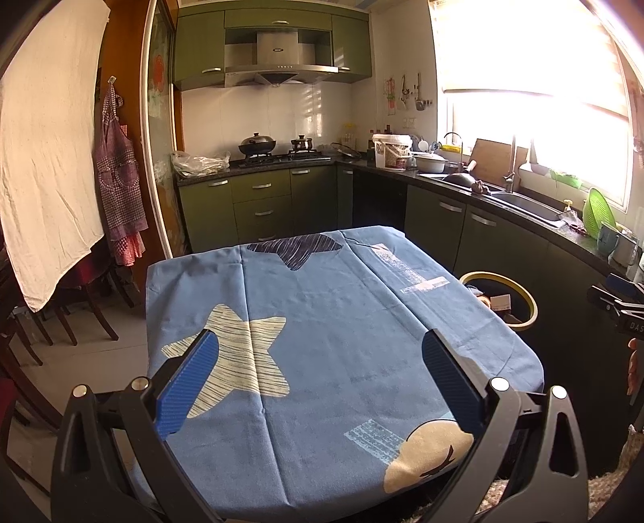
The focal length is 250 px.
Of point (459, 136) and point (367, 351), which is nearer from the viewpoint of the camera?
point (367, 351)

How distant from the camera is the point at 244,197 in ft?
5.964

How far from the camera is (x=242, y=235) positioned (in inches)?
76.65

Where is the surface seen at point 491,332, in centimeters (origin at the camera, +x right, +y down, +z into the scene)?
(29.2, 11.7, 33.7)

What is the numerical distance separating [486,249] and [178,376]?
3.498ft

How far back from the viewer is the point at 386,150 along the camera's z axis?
1341 mm

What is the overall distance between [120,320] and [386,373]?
1.932 meters

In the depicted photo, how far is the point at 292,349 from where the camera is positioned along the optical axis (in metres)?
0.346

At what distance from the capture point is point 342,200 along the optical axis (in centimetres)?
202.6

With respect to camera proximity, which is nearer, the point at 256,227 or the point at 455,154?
the point at 455,154

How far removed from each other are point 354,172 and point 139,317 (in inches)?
74.92

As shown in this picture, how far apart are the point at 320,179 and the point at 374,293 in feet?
5.560

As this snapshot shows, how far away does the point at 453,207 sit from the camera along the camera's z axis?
0.959 metres

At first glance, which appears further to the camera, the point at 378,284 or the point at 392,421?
the point at 378,284

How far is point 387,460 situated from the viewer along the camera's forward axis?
0.192 metres

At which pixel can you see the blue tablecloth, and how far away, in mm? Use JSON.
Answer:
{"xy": [330, 330], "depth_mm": 379}

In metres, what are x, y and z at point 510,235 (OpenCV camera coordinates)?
(0.708, -0.105, 0.718)

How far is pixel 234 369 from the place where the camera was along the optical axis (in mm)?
310
